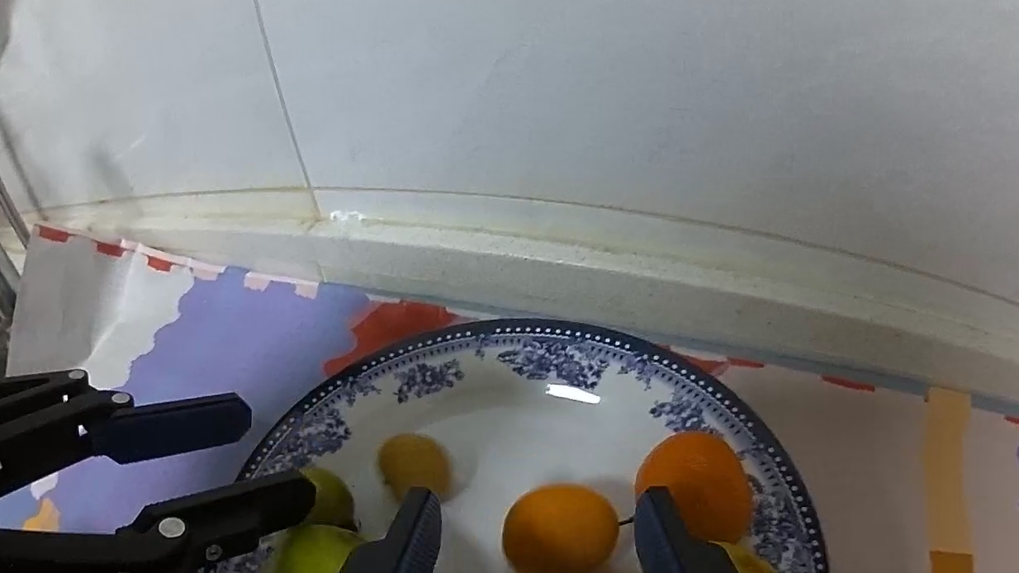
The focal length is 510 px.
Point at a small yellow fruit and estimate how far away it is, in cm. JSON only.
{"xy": [408, 458], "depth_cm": 18.1}
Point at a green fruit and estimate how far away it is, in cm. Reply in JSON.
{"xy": [312, 556], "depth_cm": 12.2}
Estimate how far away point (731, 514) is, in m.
0.137
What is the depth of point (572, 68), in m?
0.158
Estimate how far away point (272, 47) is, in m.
0.176
